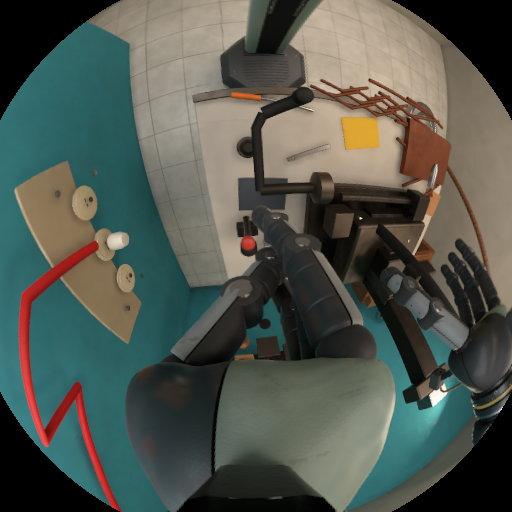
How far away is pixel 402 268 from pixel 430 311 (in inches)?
27.78

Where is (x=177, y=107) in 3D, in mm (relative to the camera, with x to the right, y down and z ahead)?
(-574, -1087, 858)

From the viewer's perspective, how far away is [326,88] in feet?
2.691

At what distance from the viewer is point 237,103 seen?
0.402 m

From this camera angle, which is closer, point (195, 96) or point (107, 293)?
point (195, 96)

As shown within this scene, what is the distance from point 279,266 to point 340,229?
0.542 m

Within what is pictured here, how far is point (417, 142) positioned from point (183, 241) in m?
1.917

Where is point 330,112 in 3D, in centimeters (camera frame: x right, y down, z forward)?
(25.9, -50.0, 42.4)

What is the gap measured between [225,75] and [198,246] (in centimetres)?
149.0

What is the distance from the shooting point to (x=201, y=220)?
1.502 m

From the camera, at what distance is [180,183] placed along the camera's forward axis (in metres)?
1.259

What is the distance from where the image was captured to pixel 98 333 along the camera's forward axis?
0.554m

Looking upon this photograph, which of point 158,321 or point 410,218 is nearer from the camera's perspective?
point 410,218

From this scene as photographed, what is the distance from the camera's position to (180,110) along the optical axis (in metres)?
0.879

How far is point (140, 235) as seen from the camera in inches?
43.01

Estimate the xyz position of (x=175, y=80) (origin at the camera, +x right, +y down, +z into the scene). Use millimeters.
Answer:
(-583, -1272, 703)

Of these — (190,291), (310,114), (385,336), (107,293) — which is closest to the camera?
(310,114)

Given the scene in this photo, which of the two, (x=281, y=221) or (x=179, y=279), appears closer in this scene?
(x=281, y=221)

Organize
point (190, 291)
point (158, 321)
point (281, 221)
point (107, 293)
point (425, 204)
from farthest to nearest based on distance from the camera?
1. point (190, 291)
2. point (158, 321)
3. point (107, 293)
4. point (425, 204)
5. point (281, 221)

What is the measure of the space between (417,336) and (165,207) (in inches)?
73.05

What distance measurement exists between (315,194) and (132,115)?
147.1 cm

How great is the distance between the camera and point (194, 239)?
1.622 meters

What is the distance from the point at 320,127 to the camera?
0.464m
